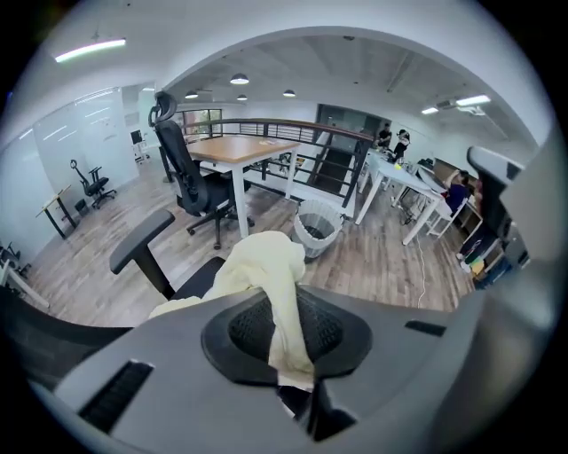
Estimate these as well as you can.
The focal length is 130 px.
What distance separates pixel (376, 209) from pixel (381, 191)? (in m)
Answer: The distance is about 1.06 meters.
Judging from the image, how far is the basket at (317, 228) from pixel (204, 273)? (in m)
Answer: About 1.00 meters.
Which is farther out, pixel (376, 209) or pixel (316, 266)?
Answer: Pixel (376, 209) is further away.
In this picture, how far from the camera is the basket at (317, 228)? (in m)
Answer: Depth: 1.22 meters.
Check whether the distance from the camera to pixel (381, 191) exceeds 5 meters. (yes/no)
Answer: no
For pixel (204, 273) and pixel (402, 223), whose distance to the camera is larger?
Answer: Probably pixel (402, 223).
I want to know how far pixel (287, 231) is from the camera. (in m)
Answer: About 1.35 meters.
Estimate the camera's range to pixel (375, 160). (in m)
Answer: Close to 1.36 meters.
